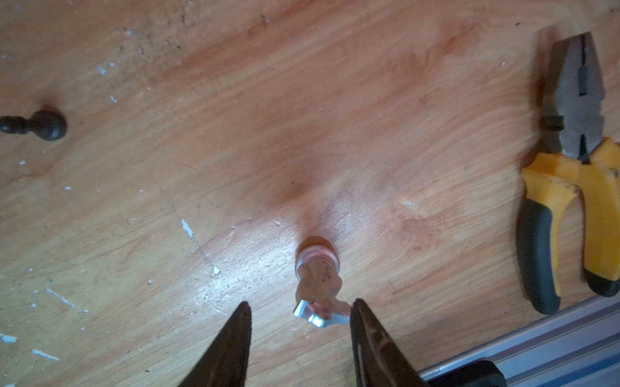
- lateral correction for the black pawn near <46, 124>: left
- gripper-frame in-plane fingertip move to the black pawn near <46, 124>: left: 142 mm, up: 64 mm
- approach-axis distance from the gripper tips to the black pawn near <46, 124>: 58 mm
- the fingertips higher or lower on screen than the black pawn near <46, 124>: lower
